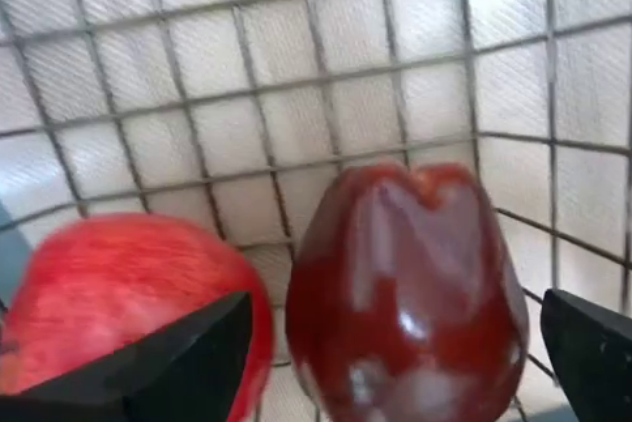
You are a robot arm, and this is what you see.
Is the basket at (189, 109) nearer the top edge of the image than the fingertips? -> Yes.
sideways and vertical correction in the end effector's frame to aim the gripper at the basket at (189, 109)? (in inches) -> It's 2.8 inches left and 1.8 inches up.
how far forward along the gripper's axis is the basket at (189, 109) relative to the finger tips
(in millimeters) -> Roughly 66 millimeters ahead of the tips.
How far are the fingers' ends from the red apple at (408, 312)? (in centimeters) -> I'd put it at 0.9 centimeters.
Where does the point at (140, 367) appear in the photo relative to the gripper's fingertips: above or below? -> The point at (140, 367) appears below the gripper's fingertips in the photo.
